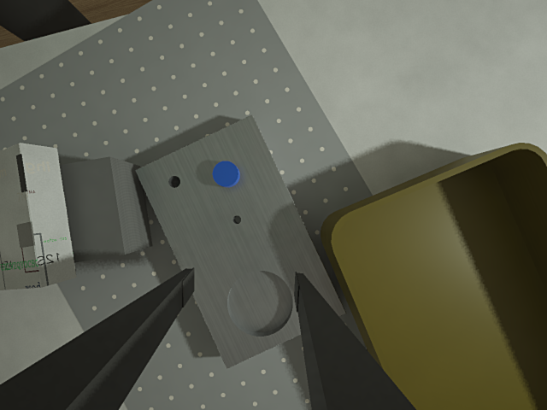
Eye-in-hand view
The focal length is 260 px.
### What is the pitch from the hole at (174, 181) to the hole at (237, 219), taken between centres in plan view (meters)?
about 0.06 meters

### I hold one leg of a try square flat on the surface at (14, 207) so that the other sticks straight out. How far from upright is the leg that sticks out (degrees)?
about 20°

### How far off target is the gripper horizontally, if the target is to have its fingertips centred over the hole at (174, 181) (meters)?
about 0.09 meters

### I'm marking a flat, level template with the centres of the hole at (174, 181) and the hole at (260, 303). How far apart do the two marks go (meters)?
about 0.12 meters

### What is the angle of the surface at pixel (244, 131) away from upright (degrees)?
about 90°

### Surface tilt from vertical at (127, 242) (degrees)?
about 1°

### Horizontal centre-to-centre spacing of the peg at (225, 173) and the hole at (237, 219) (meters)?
about 0.04 meters

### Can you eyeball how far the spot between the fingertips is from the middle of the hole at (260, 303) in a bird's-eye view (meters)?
about 0.03 meters

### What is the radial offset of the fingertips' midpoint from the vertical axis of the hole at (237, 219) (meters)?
about 0.04 meters

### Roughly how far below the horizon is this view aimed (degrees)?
about 89°

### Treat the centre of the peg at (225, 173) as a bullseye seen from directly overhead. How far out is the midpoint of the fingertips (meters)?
about 0.07 meters

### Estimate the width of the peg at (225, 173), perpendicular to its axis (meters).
about 0.02 meters

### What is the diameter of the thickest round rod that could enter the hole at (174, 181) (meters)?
about 0.01 meters

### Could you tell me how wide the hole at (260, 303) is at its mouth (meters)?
about 0.05 meters

